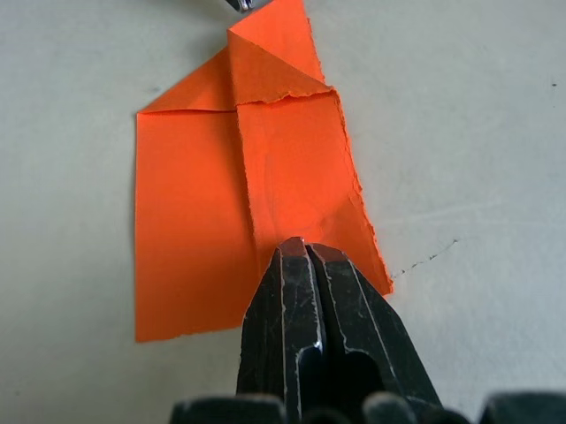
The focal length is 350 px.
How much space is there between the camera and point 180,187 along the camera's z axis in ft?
0.383

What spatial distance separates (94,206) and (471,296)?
12.5 centimetres

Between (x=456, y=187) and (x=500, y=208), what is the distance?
0.018m

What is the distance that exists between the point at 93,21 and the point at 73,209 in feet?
0.294

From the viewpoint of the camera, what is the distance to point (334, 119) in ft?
0.427

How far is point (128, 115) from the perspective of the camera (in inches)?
5.08

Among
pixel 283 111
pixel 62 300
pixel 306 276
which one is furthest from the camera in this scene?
pixel 283 111

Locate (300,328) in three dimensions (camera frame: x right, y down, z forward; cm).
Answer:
(0.3, 2.1, 6.1)

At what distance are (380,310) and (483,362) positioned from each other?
5.8 cm

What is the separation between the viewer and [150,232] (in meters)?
0.110

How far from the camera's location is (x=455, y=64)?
0.154 m

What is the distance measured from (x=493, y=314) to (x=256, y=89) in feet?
0.362

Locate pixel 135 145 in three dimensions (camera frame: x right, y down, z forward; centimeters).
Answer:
(-5.2, -2.3, 12.3)

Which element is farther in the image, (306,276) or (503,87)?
(503,87)

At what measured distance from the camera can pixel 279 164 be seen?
11.8cm

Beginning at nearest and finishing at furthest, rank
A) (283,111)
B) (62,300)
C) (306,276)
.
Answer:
1. (306,276)
2. (62,300)
3. (283,111)

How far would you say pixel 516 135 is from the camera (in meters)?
0.140

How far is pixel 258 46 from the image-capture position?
139mm

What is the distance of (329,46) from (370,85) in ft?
0.084

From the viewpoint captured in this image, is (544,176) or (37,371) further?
(544,176)

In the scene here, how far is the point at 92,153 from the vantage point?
121mm

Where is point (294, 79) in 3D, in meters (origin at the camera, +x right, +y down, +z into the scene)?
(0.005, -0.050, 0.133)
